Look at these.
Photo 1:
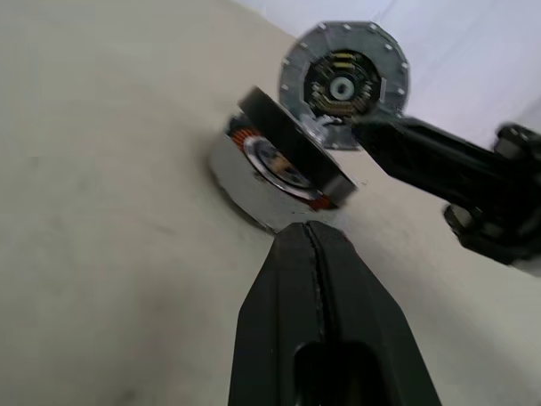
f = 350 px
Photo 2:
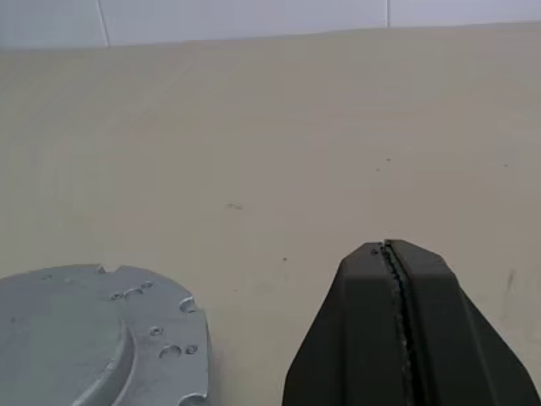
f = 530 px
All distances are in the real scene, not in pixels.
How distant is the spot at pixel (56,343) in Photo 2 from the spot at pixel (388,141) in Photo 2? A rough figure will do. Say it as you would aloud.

Twenty-five centimetres.

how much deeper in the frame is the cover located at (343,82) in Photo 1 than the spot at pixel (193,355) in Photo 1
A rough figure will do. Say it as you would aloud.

Twelve centimetres.

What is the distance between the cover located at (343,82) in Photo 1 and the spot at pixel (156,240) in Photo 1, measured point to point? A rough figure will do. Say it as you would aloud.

Seventeen centimetres.

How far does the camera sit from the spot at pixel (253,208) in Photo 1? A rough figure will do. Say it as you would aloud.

Nineteen centimetres.

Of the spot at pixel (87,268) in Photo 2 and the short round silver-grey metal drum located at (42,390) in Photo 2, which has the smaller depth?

The short round silver-grey metal drum located at (42,390) in Photo 2.

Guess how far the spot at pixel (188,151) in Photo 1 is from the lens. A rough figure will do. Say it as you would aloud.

Twenty-one centimetres.

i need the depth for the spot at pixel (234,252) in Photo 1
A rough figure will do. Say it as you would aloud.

Seventeen centimetres.

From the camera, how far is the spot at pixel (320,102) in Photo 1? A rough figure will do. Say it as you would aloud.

Twenty-five centimetres.

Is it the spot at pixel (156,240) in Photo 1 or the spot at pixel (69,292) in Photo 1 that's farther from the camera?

The spot at pixel (156,240) in Photo 1.

